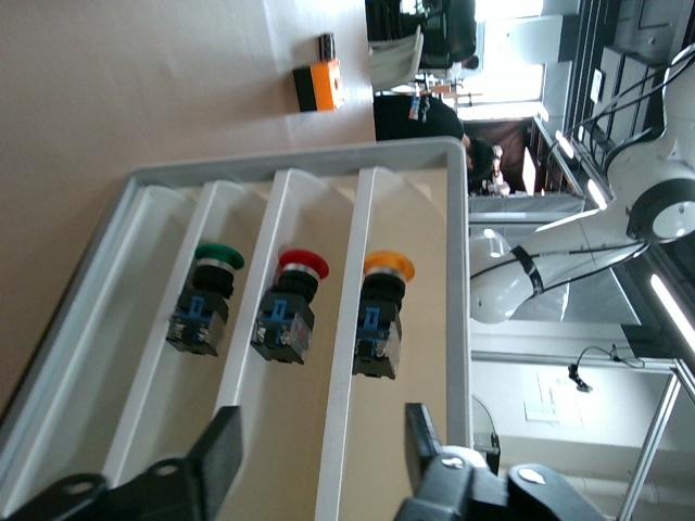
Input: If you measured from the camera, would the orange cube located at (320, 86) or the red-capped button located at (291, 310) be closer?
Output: The red-capped button.
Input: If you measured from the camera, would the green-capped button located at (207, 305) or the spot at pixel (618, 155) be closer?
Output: The green-capped button located at (207, 305).
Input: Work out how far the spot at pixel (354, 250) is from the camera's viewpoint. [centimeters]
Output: 27.2 centimeters.
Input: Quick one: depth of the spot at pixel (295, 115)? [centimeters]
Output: 75.4 centimeters.
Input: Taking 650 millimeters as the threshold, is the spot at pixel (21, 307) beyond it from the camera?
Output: No.
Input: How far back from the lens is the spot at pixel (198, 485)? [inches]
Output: 4.6 inches.
